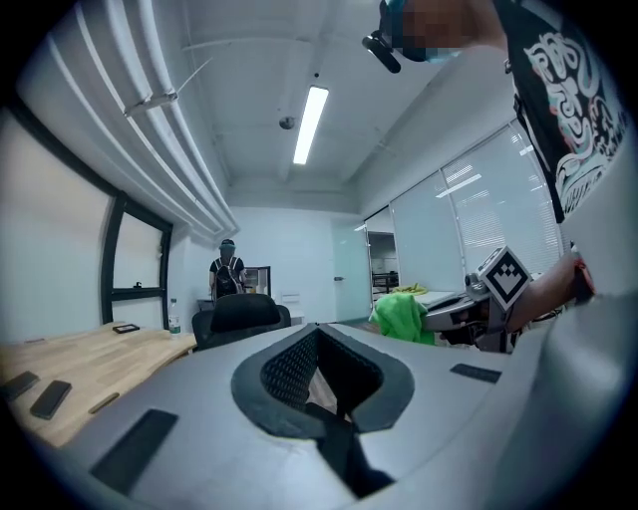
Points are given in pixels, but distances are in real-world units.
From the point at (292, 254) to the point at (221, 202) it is 163.5 cm.
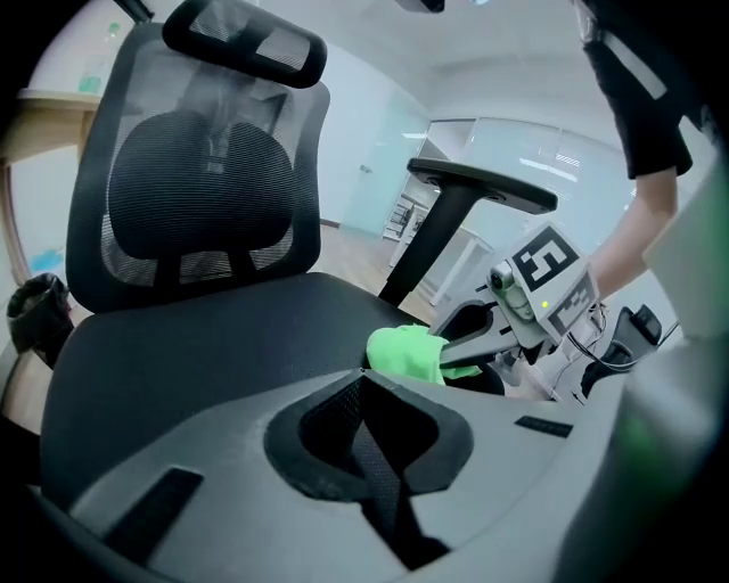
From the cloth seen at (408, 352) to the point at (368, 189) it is 286.7 cm.
